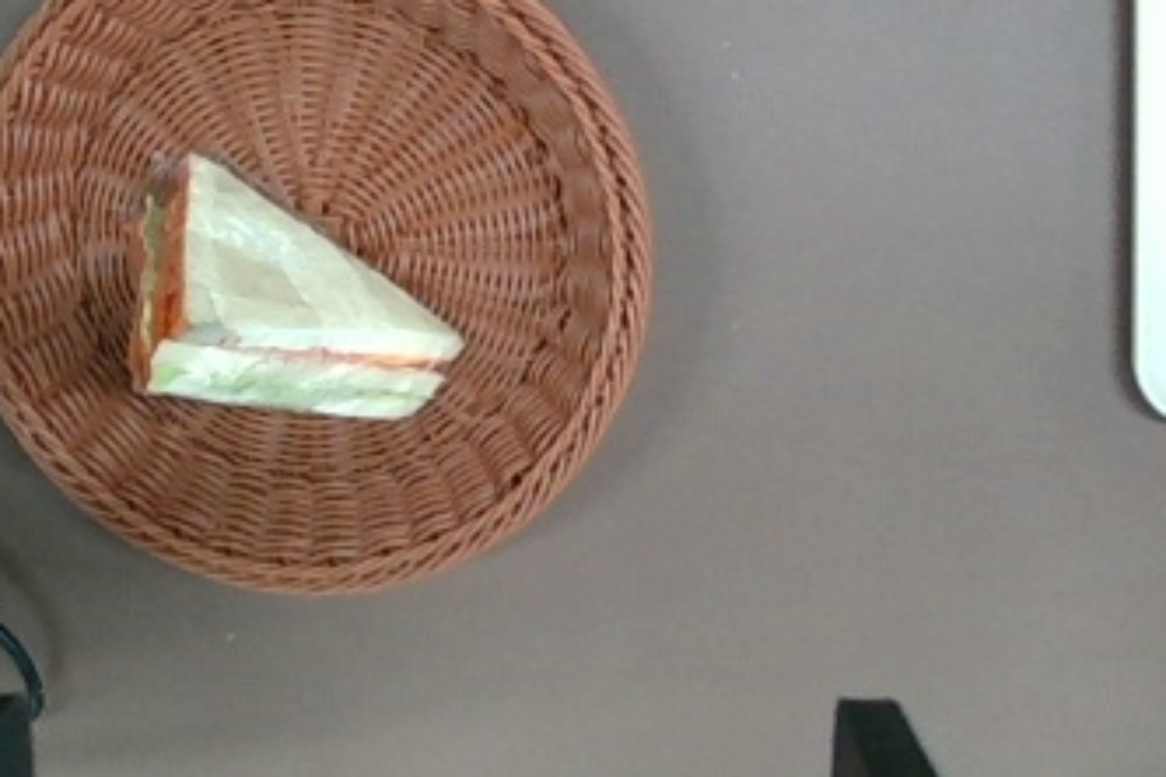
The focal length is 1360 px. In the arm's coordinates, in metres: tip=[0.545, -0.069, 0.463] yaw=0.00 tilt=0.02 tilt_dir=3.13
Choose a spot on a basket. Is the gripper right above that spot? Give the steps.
Basket: at (505, 92)
Spot straight below the gripper: (531, 232)
Offset right in the image ≈ -0.010 m
Offset up in the image ≈ 0.062 m
Image right, in the arm's axes = (cos(yaw), sin(yaw)) = (cos(0.00), sin(0.00)) = (1.000, 0.000)
Image up, in the arm's axes = (-sin(yaw), cos(yaw)) = (0.000, 1.000)
Move = offset right * image right + offset up * image up = -0.010 * (1.000, 0.000) + 0.062 * (0.000, 1.000) = (-0.010, 0.062) m
New position = tip + move = (0.545, -0.069) + (-0.010, 0.062) = (0.535, -0.007) m
Length of the move = sqrt((-0.010)^2 + 0.062^2) = 0.063 m
Lined up (within 0.02 m)? 0.063 >= 0.02, so no
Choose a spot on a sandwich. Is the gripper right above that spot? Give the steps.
Sandwich: at (274, 316)
Spot straight below the gripper: (531, 232)
Offset right in the image ≈ -0.097 m
Offset up in the image ≈ -0.020 m
Image right, in the arm's axes = (cos(yaw), sin(yaw)) = (cos(0.00), sin(0.00)) = (1.000, 0.000)
Image up, in the arm's axes = (-sin(yaw), cos(yaw)) = (0.000, 1.000)
Move = offset right * image right + offset up * image up = -0.097 * (1.000, 0.000) + (-0.020) * (0.000, 1.000) = (-0.097, -0.020) m
New position = tip + move = (0.545, -0.069) + (-0.097, -0.020) = (0.448, -0.089) m
Length of the move = sqrt((-0.097)^2 + (-0.020)^2) = 0.099 m
Lined up (within 0.02 m)? 0.099 >= 0.02, so no
